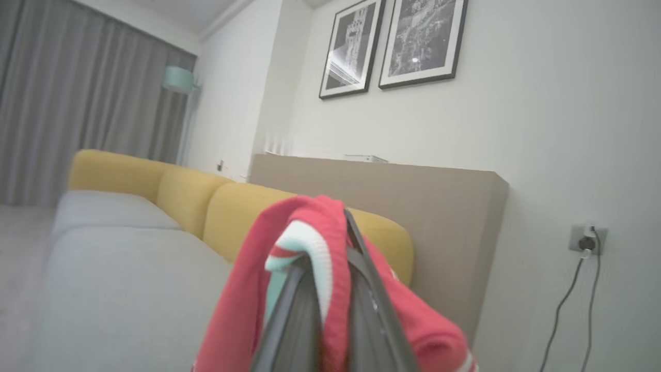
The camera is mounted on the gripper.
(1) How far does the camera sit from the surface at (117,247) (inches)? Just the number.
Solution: 35.3
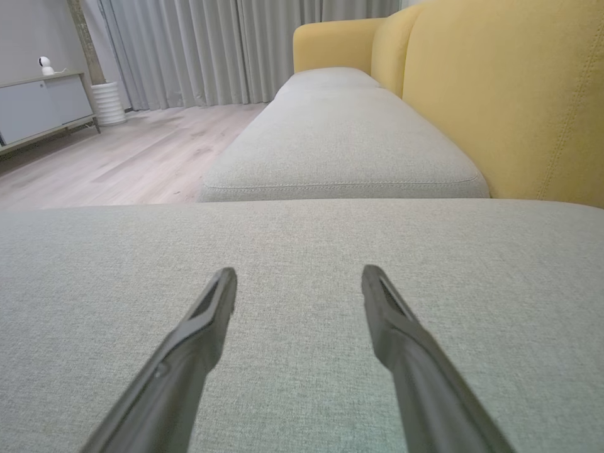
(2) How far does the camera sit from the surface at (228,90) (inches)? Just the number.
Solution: 139.3
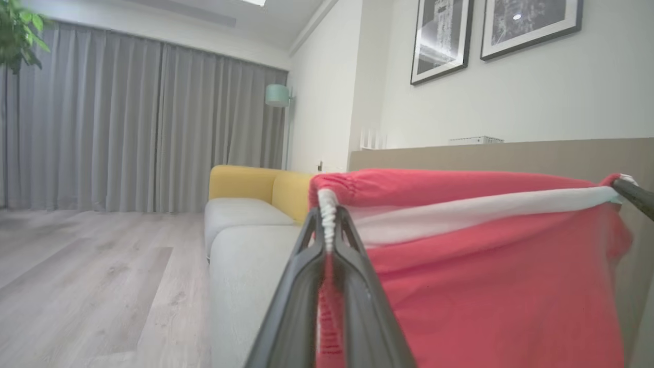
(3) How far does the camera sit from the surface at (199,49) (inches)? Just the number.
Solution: 124.4
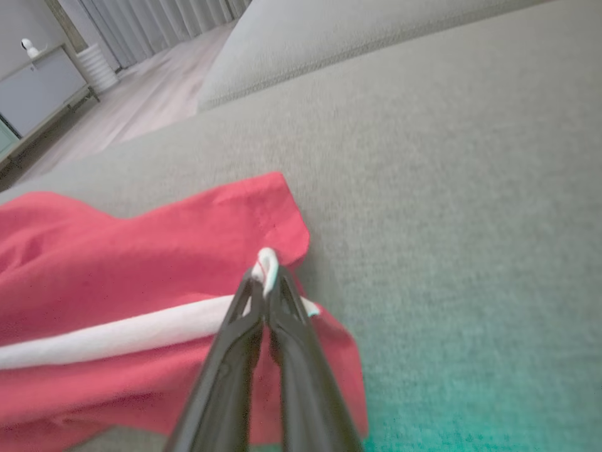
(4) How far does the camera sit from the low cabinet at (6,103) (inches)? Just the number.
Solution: 69.0
